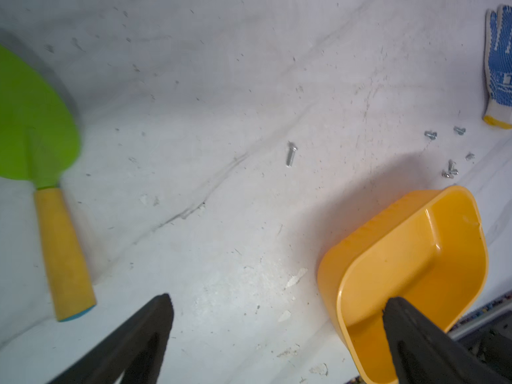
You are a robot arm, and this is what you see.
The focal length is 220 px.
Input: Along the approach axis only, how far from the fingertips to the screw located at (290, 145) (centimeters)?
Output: 20.2 cm.
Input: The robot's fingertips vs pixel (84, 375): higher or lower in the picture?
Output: Higher.
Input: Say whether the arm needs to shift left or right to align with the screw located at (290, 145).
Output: Right.
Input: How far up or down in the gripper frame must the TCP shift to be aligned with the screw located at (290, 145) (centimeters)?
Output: Up 0.3 cm.
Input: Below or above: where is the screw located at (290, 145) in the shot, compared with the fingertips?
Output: Above.
